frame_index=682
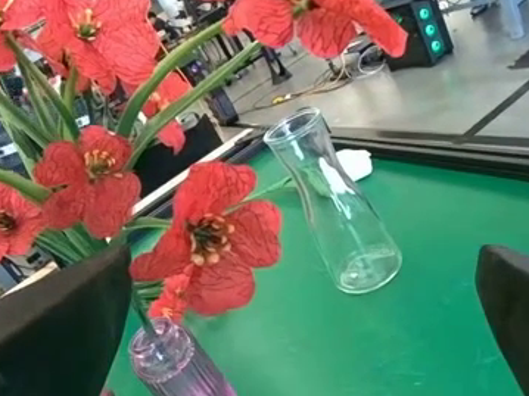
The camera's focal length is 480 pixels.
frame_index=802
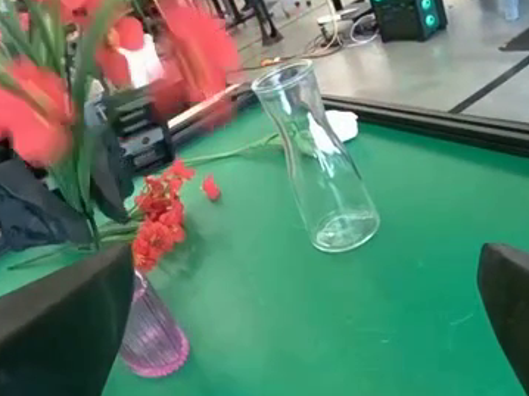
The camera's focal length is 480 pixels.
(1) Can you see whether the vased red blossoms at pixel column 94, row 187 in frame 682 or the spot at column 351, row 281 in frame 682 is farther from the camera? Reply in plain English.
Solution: The spot at column 351, row 281 in frame 682 is further away.
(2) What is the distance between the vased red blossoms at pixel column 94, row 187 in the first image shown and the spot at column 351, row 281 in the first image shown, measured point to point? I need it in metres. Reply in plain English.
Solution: It's about 0.25 m.
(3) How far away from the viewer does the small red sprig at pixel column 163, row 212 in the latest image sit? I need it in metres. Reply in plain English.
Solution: Estimated at 0.48 m.
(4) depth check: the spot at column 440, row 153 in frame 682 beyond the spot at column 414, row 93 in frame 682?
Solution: No
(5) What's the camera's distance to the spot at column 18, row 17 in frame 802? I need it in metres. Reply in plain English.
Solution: The spot at column 18, row 17 in frame 802 sits about 0.20 m away.
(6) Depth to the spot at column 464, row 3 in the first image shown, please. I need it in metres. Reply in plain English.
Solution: 3.19 m or so.
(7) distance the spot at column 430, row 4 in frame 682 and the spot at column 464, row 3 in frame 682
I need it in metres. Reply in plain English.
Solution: That's roughly 0.28 m.
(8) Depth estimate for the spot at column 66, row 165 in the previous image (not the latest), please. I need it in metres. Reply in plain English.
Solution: 0.17 m or so.
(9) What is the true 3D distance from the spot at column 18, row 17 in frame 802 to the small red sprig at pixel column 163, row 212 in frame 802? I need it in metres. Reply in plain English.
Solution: Best guess: 0.30 m.
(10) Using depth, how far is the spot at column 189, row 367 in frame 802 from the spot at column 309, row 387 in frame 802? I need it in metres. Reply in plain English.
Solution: About 0.09 m, straight-line.
